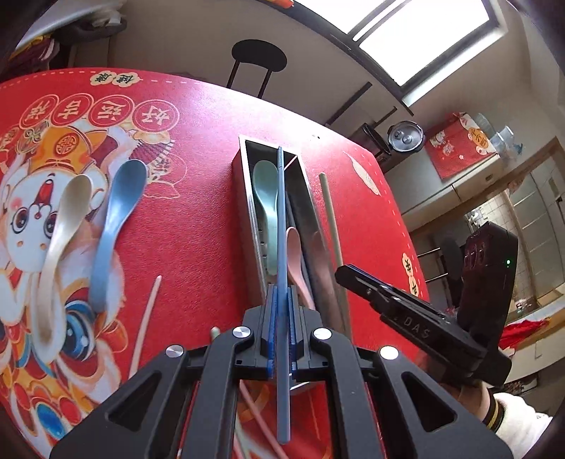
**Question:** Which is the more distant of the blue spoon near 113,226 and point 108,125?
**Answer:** Point 108,125

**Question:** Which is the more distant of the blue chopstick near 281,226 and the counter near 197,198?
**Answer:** The counter

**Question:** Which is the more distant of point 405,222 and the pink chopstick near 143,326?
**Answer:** Point 405,222

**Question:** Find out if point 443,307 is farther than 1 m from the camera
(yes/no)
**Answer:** Yes

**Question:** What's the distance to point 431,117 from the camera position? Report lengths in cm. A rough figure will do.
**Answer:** About 129 cm

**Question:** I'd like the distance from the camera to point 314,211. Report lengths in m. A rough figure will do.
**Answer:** About 0.26 m

